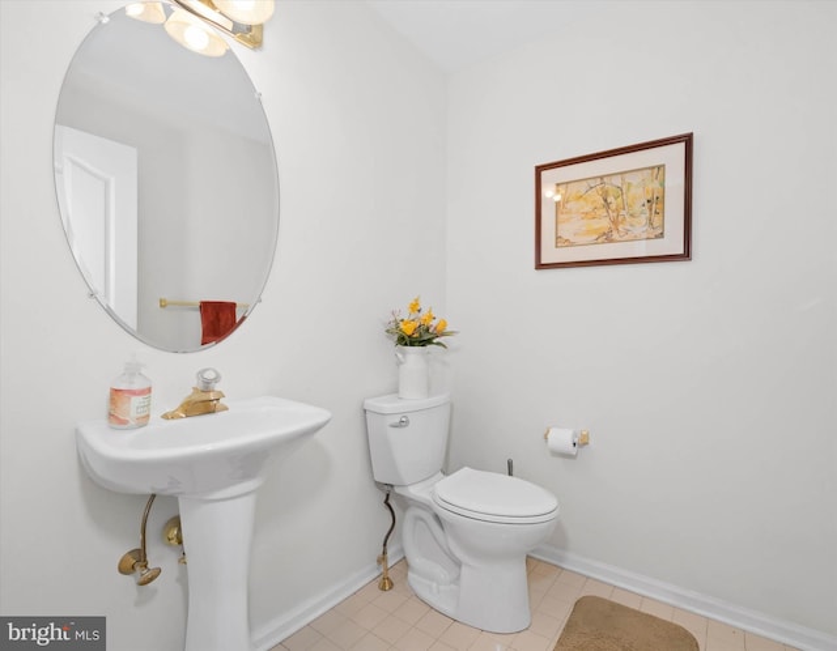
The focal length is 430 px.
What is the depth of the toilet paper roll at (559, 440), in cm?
183.1
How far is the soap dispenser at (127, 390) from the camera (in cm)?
105.0
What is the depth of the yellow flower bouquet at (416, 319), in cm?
186.9
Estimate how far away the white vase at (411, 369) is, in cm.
183.8
